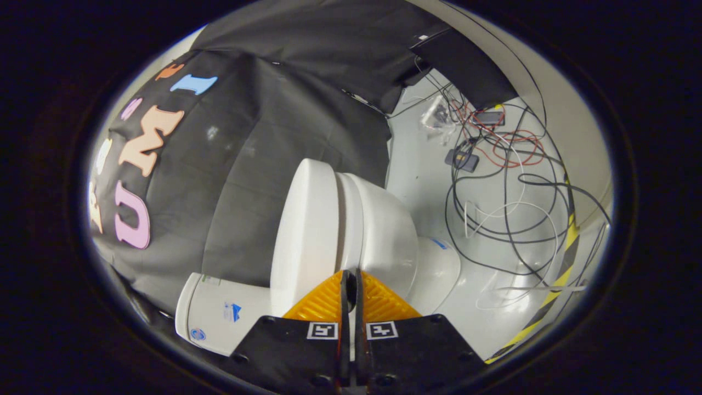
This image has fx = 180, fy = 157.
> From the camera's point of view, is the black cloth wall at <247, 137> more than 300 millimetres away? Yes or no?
yes
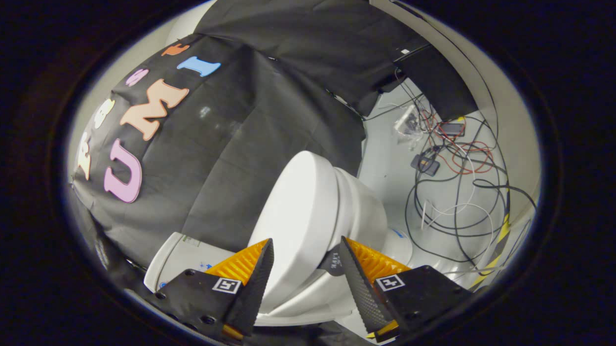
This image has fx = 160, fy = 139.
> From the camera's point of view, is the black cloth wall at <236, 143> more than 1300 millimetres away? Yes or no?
no
